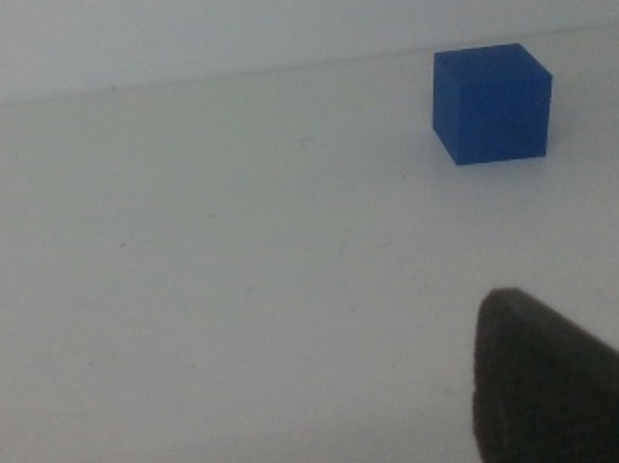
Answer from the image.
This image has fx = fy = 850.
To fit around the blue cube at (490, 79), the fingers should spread seven centimetres.
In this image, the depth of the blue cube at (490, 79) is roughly forty-seven centimetres.
